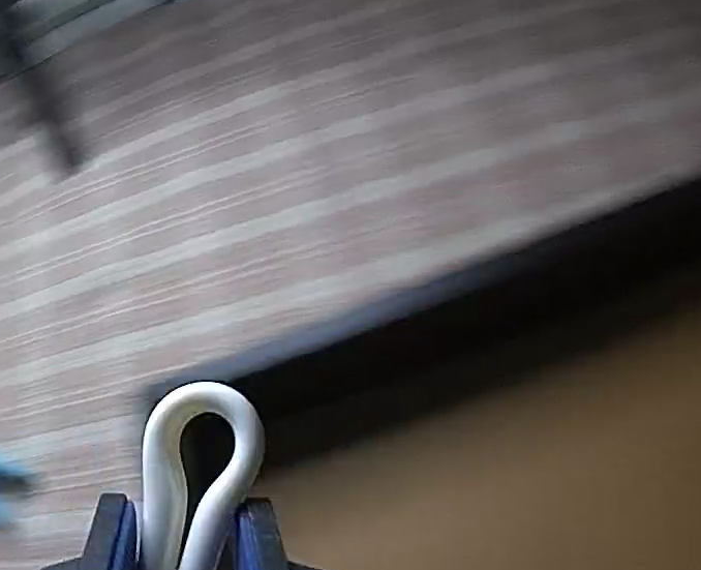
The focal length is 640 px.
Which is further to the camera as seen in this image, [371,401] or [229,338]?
[229,338]

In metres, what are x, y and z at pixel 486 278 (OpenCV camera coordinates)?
(0.045, -0.003, 0.208)

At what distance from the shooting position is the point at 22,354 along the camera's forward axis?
0.285m

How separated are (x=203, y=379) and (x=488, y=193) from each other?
0.147 meters

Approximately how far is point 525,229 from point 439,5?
0.482ft

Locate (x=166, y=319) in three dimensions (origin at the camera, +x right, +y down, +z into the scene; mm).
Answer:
(-82, 15, 277)

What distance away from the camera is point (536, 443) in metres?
0.222

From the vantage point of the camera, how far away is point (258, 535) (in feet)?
0.310

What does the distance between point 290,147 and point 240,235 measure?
0.170 feet

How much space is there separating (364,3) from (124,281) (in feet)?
0.676

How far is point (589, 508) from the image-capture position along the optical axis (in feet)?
0.683

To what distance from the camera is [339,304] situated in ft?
0.869

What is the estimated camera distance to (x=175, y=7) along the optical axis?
1.243 ft

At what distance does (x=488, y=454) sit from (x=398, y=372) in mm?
46

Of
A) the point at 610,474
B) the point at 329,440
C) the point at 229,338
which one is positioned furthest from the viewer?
the point at 229,338

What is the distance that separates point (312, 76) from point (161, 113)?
87 mm

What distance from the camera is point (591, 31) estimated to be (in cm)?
30.3

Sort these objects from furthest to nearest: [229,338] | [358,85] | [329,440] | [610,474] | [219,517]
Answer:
[358,85] > [229,338] > [329,440] > [610,474] > [219,517]

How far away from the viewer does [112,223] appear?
30.9 cm

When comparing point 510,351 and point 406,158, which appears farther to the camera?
point 406,158

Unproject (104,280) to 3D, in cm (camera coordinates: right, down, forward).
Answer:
(-11.8, -0.3, 29.3)

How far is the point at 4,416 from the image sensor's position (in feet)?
0.890

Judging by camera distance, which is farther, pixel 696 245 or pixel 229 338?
pixel 229 338
